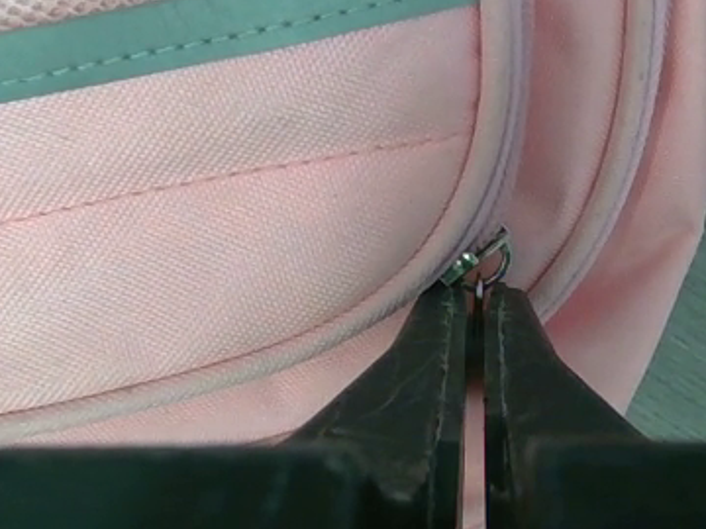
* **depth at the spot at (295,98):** 0.124 metres
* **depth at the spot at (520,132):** 0.126 metres
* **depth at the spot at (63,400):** 0.150 metres
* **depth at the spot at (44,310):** 0.142 metres
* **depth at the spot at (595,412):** 0.086 metres
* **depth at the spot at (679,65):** 0.129 metres
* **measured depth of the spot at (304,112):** 0.125 metres
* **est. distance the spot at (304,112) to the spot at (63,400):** 0.064 metres
